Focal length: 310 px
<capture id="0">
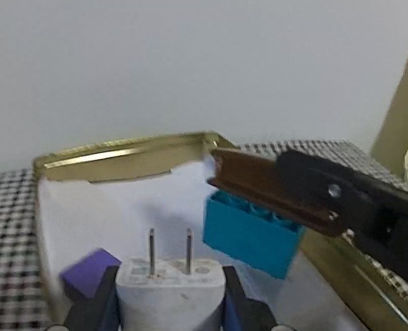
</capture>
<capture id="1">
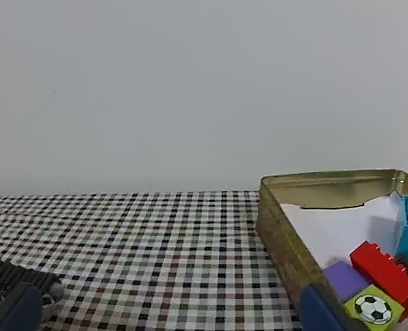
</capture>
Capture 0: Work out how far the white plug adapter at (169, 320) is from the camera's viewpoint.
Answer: 97 mm
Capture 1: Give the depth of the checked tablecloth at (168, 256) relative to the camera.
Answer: 262 mm
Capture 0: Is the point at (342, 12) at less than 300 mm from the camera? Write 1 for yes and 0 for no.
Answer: 0
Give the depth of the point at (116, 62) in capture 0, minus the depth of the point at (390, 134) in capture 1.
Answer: -49 mm
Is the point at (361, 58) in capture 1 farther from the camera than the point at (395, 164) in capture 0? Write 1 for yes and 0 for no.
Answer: 0
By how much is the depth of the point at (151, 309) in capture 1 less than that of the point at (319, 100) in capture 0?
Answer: 242 mm
